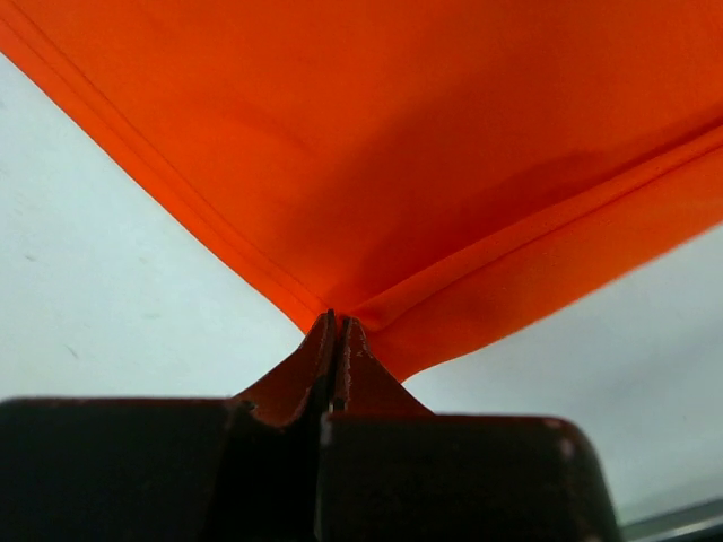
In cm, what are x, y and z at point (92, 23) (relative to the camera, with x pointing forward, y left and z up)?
(14.7, 9.0, 8.4)

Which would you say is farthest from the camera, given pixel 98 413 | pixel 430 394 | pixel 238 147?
pixel 430 394

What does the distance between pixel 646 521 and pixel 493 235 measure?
0.206 m

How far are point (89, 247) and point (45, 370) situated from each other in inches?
3.40

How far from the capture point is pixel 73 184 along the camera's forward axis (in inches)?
6.92

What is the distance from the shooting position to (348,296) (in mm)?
181

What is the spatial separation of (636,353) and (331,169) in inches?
6.05

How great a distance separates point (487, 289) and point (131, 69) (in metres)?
0.149

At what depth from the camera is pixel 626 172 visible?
0.496 feet

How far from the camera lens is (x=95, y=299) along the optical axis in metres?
0.202

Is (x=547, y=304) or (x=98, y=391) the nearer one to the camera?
(x=547, y=304)

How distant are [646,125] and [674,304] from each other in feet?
0.255

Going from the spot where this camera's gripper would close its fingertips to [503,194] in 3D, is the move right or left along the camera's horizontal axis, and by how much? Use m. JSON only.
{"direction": "right", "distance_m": 0.058}

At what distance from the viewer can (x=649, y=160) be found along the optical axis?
0.489 ft

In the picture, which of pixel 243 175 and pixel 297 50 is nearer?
pixel 297 50

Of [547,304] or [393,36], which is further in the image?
[547,304]

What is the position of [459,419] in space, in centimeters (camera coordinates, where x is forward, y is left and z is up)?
(3.4, -0.8, -1.1)

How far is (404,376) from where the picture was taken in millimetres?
178

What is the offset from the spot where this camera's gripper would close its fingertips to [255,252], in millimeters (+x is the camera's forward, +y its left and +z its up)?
(34, 37, 27)

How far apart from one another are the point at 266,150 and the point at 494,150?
0.269ft

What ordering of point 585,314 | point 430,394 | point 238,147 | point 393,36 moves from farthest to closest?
point 430,394 > point 585,314 > point 238,147 > point 393,36

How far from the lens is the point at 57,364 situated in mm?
224

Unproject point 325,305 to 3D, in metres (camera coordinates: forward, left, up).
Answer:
(0.184, 0.014, -0.013)

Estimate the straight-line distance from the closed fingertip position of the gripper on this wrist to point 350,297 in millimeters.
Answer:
32

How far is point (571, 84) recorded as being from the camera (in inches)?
5.60

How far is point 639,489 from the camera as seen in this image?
233mm

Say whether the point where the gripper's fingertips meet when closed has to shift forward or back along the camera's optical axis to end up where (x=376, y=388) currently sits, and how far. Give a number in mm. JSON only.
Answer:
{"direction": "back", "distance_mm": 63}
